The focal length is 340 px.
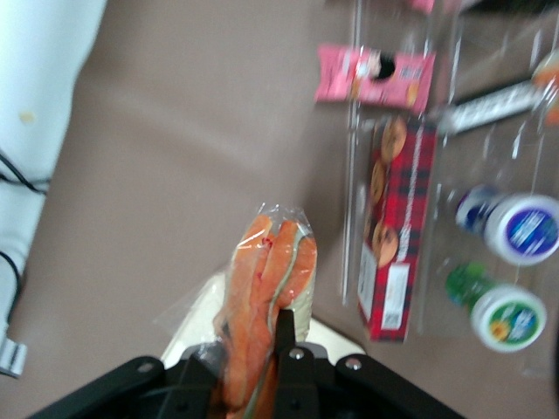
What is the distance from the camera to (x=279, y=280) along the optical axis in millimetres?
161

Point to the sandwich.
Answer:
[266,298]

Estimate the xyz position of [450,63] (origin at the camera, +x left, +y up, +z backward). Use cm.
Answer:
(-19.9, 17.6, -39.8)

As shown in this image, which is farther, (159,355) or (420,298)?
(159,355)

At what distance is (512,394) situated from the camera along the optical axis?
1.617ft

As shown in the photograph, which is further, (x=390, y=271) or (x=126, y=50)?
(x=126, y=50)

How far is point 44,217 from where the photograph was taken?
1.589 feet

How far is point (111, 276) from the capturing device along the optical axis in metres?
0.497

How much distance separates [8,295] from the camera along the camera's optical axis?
0.513 m

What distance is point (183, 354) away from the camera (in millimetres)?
131

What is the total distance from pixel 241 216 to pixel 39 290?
340 millimetres

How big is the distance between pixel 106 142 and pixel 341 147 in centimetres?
31.5

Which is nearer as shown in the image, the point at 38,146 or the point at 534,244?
the point at 534,244

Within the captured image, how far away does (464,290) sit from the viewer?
337mm

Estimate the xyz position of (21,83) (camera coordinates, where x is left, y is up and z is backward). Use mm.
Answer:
(348, 168, -443)

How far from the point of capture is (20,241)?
49.7 centimetres

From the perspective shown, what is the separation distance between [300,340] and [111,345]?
47.0cm

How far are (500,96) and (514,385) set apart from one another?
441 mm
